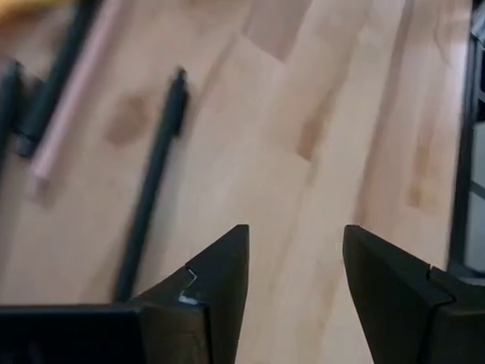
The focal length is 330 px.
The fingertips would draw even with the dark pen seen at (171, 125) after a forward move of 9.2cm.
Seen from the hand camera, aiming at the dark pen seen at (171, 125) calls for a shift up.
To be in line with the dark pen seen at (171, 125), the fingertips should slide 6.9cm left.
